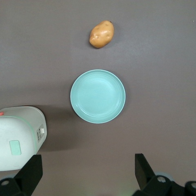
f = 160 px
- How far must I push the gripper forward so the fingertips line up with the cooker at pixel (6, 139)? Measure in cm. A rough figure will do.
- Approximately 26 cm.
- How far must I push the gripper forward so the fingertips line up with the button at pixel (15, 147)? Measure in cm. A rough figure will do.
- Approximately 27 cm.
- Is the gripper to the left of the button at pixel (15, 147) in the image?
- No.
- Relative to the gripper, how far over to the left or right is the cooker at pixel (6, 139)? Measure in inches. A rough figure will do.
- Left by 10 in.
